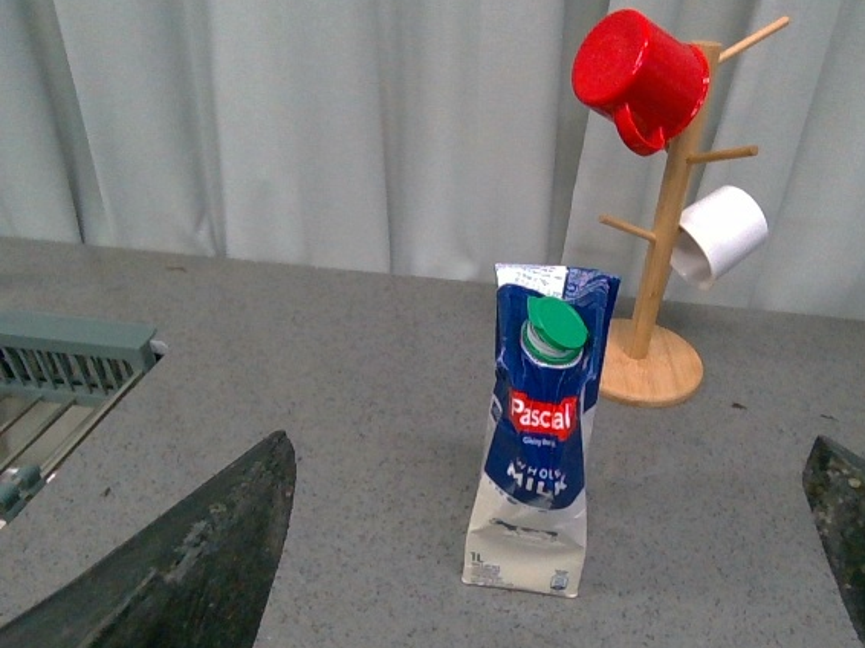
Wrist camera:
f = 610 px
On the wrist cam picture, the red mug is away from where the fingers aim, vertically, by 1.8 cm up.
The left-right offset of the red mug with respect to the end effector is 8.9 cm right.
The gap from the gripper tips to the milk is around 19.5 cm.
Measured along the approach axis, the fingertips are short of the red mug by 34.9 cm.
